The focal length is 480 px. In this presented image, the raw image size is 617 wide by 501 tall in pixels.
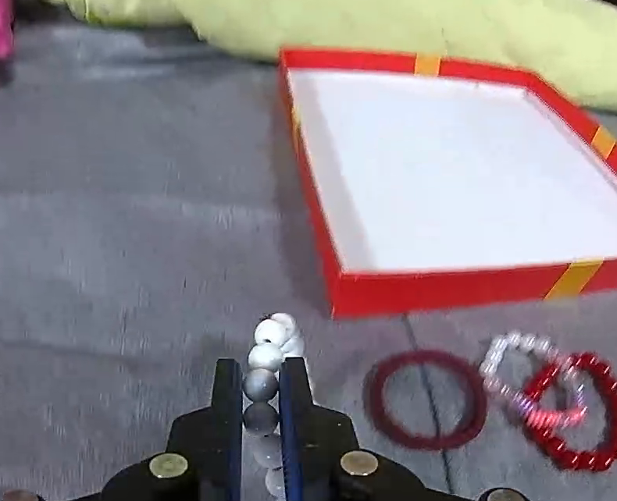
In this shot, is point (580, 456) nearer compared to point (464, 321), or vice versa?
point (580, 456)

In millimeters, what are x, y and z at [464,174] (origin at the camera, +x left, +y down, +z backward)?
(-108, -51, -314)

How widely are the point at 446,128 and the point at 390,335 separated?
0.689ft

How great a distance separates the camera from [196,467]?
7.9cm

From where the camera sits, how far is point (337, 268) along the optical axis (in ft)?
0.68

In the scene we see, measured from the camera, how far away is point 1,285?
21.2cm

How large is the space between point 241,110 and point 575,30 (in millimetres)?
379

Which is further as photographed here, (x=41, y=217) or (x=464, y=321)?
(x=41, y=217)

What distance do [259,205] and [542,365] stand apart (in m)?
0.18

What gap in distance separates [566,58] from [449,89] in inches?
6.06

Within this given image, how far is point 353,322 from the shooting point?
0.22 m

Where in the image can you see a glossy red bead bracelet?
(586,413)

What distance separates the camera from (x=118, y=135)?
12.92 inches

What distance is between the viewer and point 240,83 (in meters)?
0.41

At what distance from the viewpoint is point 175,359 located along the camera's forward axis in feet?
0.64

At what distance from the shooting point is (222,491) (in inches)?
2.91

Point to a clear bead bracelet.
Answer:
[519,362]

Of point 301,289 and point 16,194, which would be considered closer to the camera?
point 301,289

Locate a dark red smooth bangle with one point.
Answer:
(426, 401)

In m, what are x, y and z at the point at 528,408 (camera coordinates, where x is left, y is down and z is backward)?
(-0.096, 0.067, -0.184)
